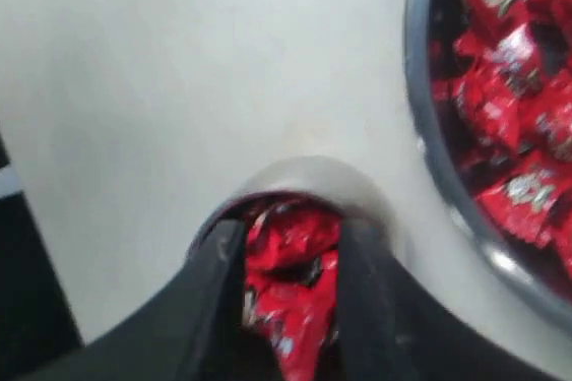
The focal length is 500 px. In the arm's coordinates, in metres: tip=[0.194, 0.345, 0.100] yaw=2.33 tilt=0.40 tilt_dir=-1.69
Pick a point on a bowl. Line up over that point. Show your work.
Bowl: at (531, 273)
Where the gripper would land: (324, 216)
Gap right in the picture ≈ 0.066 m
Gap up in the picture ≈ -0.020 m
Picture right, in the arm's axes = (cos(yaw), sin(yaw)) = (cos(2.33), sin(2.33)) = (-0.688, 0.725)
Picture up, in the arm's axes = (-sin(yaw), cos(yaw)) = (-0.725, -0.688)
Move = gap right × picture right + gap up × picture up = 0.066 × (-0.688, 0.725) + (-0.020) × (-0.725, -0.688) = (-0.031, 0.062) m
Target = tip + move = (0.194, 0.345) + (-0.031, 0.062) = (0.163, 0.407) m
Distance to move = √((-0.031)² + 0.062²) = 0.069 m
Already lined up (within 0.02 m)? 0.069 ≥ 0.02, so no
